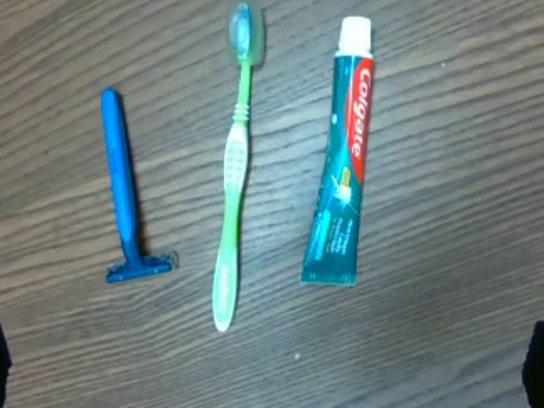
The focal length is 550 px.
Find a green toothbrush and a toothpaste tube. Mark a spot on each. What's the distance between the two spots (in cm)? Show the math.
Green toothbrush: pixel (246, 19), depth ≈ 30.9 cm
Toothpaste tube: pixel (336, 223), depth ≈ 29.4 cm
Difference in the image plane ≈ 12.3 cm
Depth difference = 30.9 - 29.4 = 1.5 cm
Total distance = √(difference in the image plane² + depth difference²) = √(12.3² + 1.5²) = 12.4 cm
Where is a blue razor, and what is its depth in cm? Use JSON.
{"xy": [140, 265], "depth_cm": 31.9}
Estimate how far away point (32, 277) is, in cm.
34.1
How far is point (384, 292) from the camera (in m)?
0.302
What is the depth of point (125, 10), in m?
0.344
